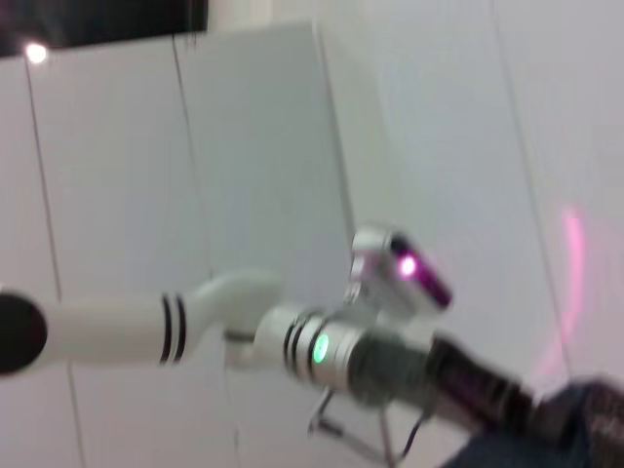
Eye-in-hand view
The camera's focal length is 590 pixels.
- Estimate how far from the lens pixel 65,249 is. Use feet.
- Close to 4.8 ft.
- Pixel 190,147 is how far from the camera? Use feet.
- 5.1 ft or so.
- What's the camera depth reading for pixel 161,112? Use feet.
- I'd say 5.0 ft.
- If I'm looking through this camera, how far away is pixel 538,198? Use feet.
- Roughly 2.4 ft from the viewpoint.
- How do pixel 492,196 and pixel 318,136 compare, which is closer to the camera?
- Pixel 492,196 is nearer the lens.
- camera to pixel 86,224 distance pls
Use feet.
- 4.9 ft from the camera.
- Judging from the image, how far is pixel 161,112 from pixel 86,224? Use feet.
- It's about 1.1 ft.
- Work out how far pixel 190,147 is from pixel 65,249. Use feet.
- Estimated: 1.3 ft.
